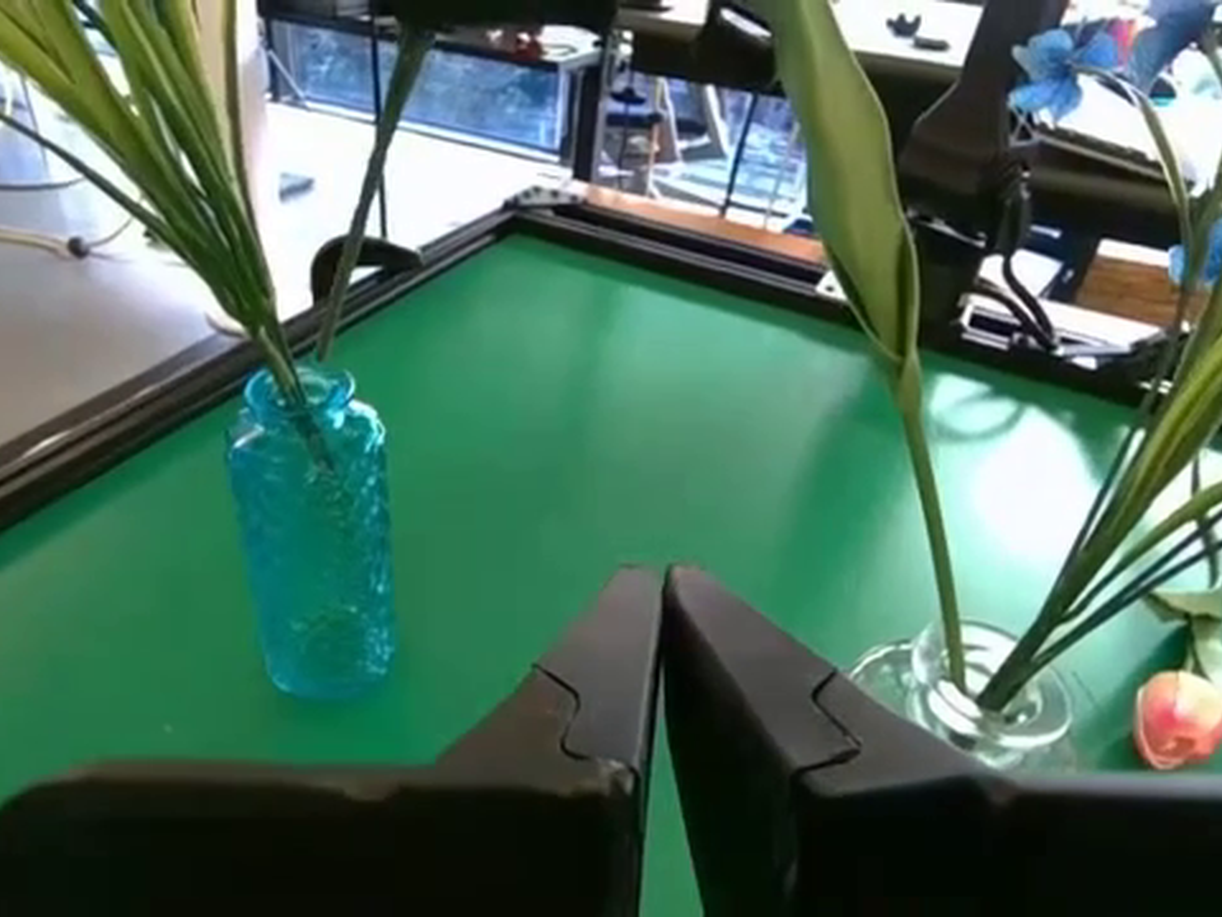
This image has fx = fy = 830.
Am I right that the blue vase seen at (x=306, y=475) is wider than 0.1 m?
no
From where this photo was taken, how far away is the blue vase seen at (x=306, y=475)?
The depth is 274 mm.
